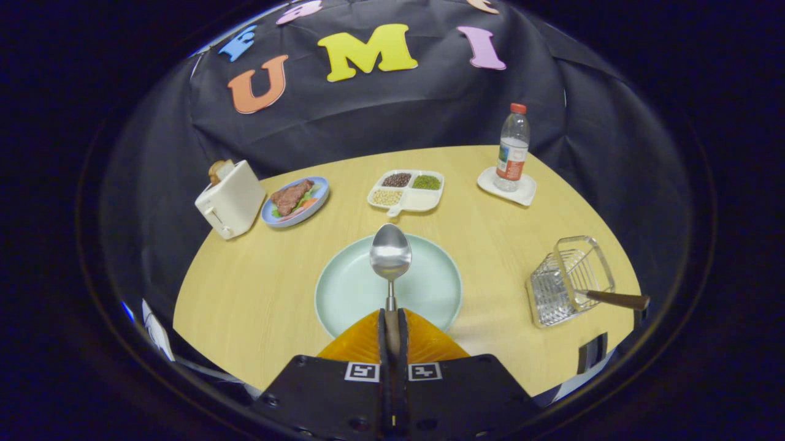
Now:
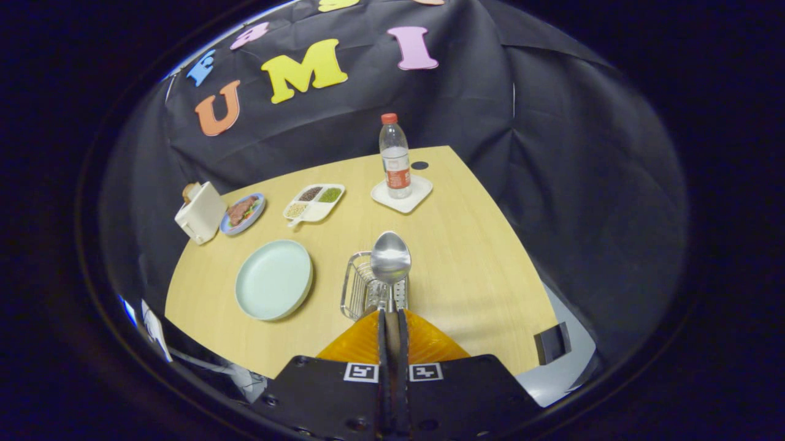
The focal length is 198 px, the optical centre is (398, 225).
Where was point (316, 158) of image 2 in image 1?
[375, 147]
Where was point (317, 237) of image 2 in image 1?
[432, 231]
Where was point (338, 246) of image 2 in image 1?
[469, 241]
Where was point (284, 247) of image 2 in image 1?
hidden
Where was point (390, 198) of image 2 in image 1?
[499, 190]
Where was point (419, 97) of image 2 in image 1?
[486, 95]
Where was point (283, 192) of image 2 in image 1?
[348, 179]
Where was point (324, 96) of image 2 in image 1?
[390, 80]
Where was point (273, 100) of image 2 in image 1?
[330, 78]
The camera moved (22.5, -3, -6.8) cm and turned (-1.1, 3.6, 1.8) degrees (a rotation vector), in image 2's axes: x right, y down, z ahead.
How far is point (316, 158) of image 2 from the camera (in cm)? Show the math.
Same point in image 1: (375, 147)
Lens distortion: too large to triangulate
Depth by eye ≈ 81.1 cm
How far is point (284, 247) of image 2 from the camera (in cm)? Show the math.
Same point in image 1: hidden, so can't triangulate
Depth by eye ≈ 39.0 cm
